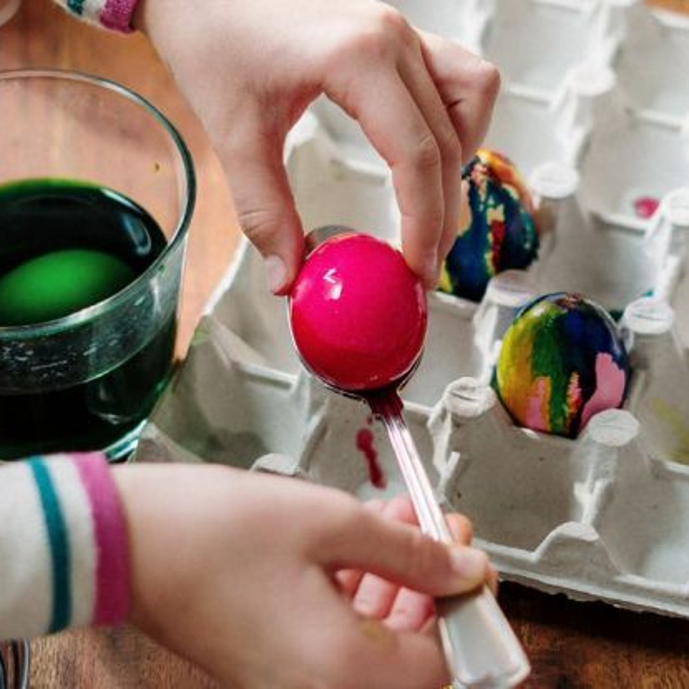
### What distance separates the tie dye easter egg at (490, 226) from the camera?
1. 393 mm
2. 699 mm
2

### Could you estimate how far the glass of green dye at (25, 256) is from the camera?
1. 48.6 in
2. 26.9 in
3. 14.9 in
2

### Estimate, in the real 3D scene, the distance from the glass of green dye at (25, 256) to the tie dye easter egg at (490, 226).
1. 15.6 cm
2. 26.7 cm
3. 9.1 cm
1

